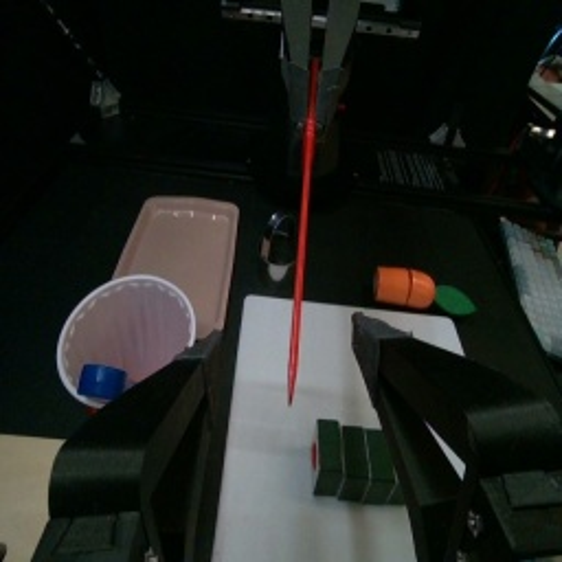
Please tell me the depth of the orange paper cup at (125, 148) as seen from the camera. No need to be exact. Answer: I can't find the orange paper cup in this picture.
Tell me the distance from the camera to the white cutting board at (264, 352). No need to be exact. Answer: 0.43 m
